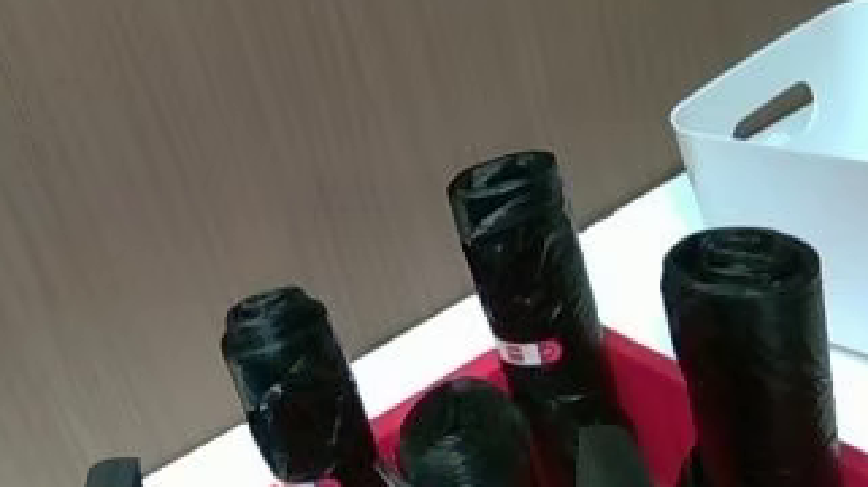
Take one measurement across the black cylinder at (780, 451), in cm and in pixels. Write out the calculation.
Actual size ≈ 4.5 cm
Edge pixels: (695, 462), (837, 445)
Size in the image = √((837 - 695)² + (462 - 445)²) = 143 px
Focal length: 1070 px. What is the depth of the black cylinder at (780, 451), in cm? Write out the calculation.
Depth = focal length · actual size / size in the image = 1070 · 4.5 / 143 = 33.7 cm
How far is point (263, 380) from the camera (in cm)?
38.3
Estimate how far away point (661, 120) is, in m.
0.731
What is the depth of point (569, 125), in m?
0.696
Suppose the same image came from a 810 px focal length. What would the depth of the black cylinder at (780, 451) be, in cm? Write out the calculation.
Depth = focal length · actual size / size in the image = 810 · 4.5 / 143 = 25.5 cm
